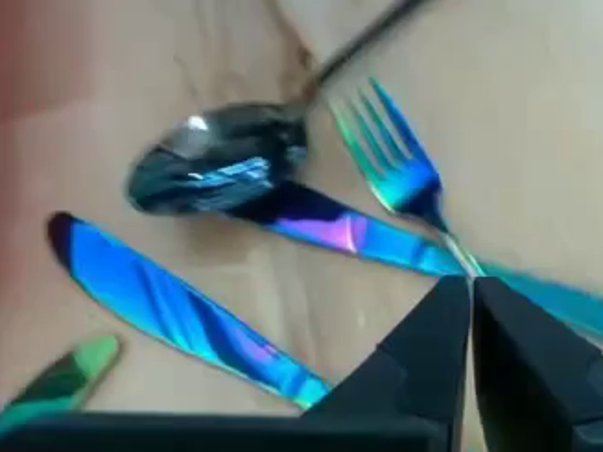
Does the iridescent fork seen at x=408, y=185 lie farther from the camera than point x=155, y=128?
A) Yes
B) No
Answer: B
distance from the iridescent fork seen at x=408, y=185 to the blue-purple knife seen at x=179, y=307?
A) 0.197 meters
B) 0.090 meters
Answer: B
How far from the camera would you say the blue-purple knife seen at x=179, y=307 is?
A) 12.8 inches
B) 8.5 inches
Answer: B
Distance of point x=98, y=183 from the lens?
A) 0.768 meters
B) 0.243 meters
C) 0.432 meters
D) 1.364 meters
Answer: B
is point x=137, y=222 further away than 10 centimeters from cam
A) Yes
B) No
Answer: A
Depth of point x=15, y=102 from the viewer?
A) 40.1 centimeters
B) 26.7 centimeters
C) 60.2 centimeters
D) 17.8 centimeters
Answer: B
